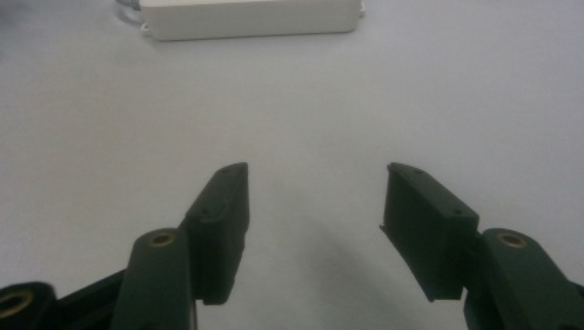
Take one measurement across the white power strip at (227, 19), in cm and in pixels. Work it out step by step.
Actual size ≈ 16.1 cm
Endpoints: (145, 19), (357, 19)
Apparent size = 357 − 145 = 212 px
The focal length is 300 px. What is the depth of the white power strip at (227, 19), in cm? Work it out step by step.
Distance from the camera = focal length × actual size / apparent size = 300 × 16.1 / 212 = 22.8 cm
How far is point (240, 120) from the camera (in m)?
0.184
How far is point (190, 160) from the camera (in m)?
0.166
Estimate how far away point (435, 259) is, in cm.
7.2
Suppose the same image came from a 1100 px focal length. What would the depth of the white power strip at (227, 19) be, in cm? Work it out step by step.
Distance from the camera = focal length × actual size / apparent size = 1100 × 16.1 / 212 = 83.5 cm
